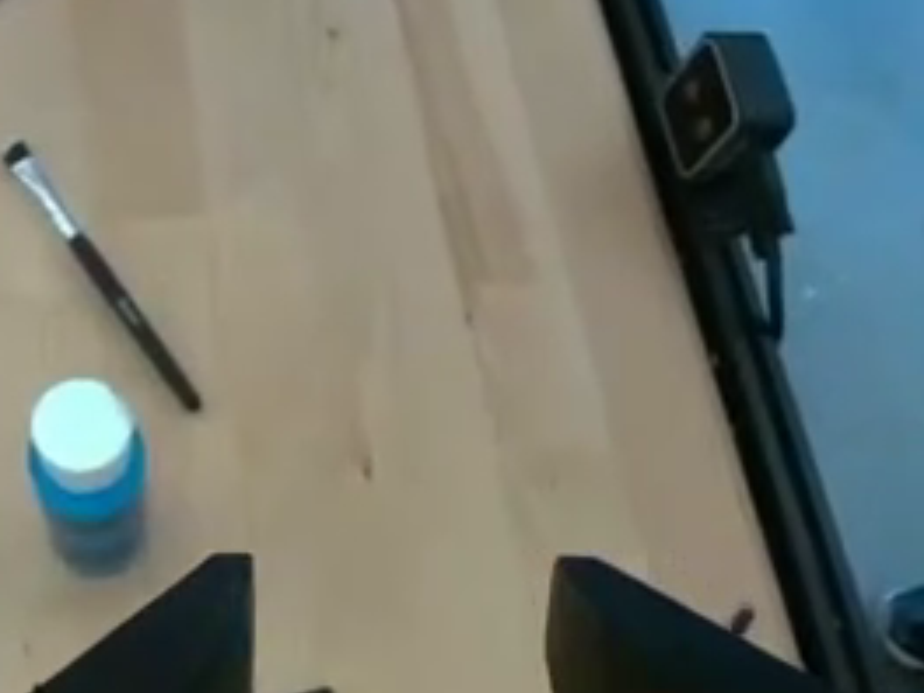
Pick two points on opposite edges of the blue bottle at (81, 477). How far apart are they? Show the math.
Physical size ≈ 3.1 cm
Opposite edges: (33, 477), (145, 477)
Size in pixels = 145 − 33 = 112 px
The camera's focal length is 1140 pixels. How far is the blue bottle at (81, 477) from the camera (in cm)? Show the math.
Distance from the camera = focal length × physical size ÷ size in pixels = 1140 × 3.1 ÷ 112 = 31.6 cm
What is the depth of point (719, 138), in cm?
44.0
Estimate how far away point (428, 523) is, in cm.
40.9
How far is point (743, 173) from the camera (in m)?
0.441
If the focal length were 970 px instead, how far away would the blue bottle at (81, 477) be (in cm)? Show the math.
Distance from the camera = focal length × physical size ÷ size in pixels = 970 × 3.1 ÷ 112 = 26.8 cm
